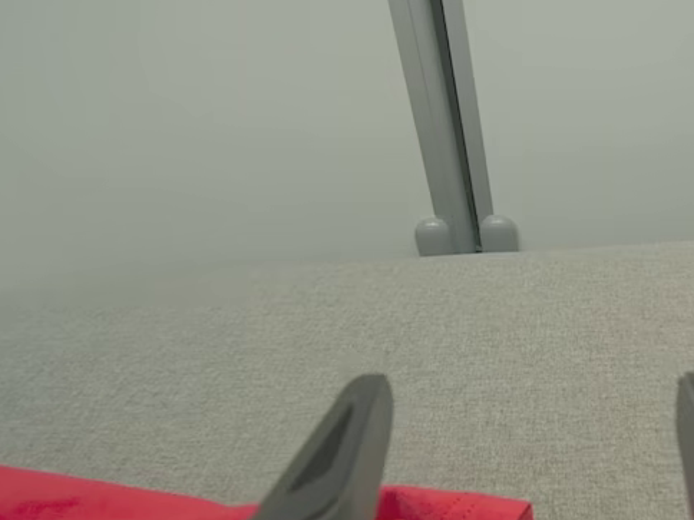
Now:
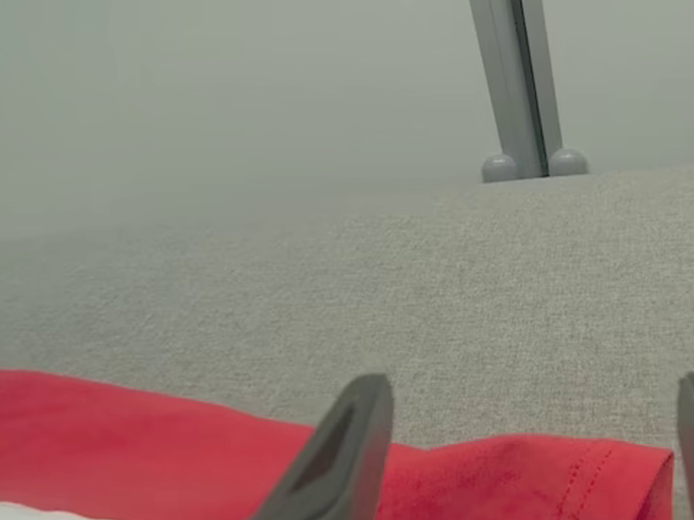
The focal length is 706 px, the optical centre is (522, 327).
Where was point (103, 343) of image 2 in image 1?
[27, 421]
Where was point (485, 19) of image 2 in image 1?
[419, 92]
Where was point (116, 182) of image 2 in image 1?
[42, 234]
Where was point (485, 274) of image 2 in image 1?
[409, 357]
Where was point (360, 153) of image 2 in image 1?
[295, 213]
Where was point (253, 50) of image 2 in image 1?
[189, 112]
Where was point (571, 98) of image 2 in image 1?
[501, 168]
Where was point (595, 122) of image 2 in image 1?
[525, 191]
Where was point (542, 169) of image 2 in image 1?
[474, 233]
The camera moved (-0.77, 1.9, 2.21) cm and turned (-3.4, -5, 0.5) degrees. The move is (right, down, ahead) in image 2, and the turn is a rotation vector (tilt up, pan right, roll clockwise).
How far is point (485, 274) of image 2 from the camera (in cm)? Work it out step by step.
Match in image 1: (409, 357)
Lens distortion: small
Without the rotation = (409, 357) rotated by (3.4, 5, -0.5) degrees = (472, 316)
Shift in y = 316 - 274 = 42 px
Pixels from centre = 316 - 327 = -11 px
Depth = (focal length * move down - pixels from centre * move ahead) / shift = (706 * 1.9 - (-11) * 2.21) / 42 = (1341.4 - (-24.31)) / 42 = 1365.71 / 42 = 32.5 cm
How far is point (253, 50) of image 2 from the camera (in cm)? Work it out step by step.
Match in image 1: (189, 112)
Lens distortion: small
Without the rotation = (189, 112) rotated by (3.4, 5, -0.5) degrees = (254, 77)
Shift in y = 77 - 50 = 27 px
Pixels from centre = 77 - 327 = -250 px
Depth = (focal length * move down - pixels from centre * move ahead) / shift = (706 * 1.9 - (-250) * 2.21) / 27 = (1341.4 - (-552.5)) / 27 = 1893.9 / 27 = 70.1 cm
